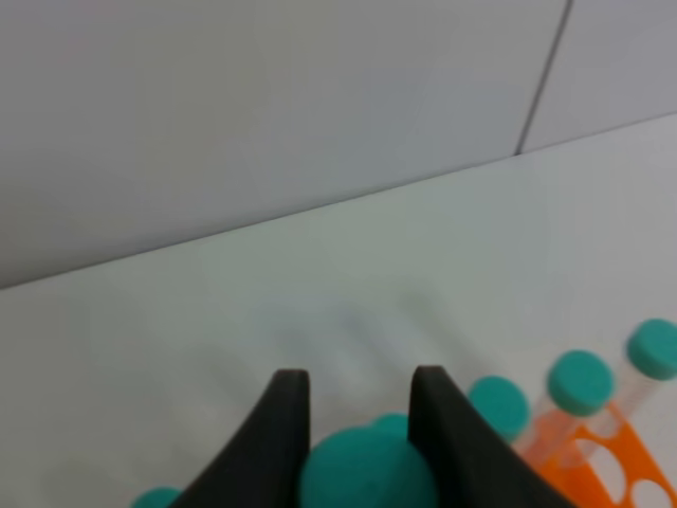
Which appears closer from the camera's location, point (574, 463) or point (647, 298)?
point (574, 463)

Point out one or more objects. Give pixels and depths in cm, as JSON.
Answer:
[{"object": "teal-capped test tube", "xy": [365, 470], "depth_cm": 10.1}]

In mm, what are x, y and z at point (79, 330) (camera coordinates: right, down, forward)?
(-139, 43, 348)

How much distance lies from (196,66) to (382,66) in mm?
105

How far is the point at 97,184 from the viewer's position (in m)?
0.34

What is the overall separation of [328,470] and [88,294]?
0.30 metres

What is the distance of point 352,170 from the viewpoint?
0.41 metres

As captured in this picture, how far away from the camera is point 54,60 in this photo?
278 mm

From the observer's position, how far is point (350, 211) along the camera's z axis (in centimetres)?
42.8

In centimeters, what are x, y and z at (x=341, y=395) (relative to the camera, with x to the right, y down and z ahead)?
(0.2, 7.6, 33.9)

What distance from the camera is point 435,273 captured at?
15.65 inches

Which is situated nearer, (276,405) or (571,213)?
(276,405)

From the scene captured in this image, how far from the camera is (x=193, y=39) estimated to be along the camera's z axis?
29.7 centimetres

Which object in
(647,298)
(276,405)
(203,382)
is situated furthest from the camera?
(647,298)

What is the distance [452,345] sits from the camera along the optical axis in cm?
36.4

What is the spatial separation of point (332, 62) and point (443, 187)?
0.472 ft

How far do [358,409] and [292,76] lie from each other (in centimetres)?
17.6

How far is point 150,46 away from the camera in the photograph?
29.1 centimetres
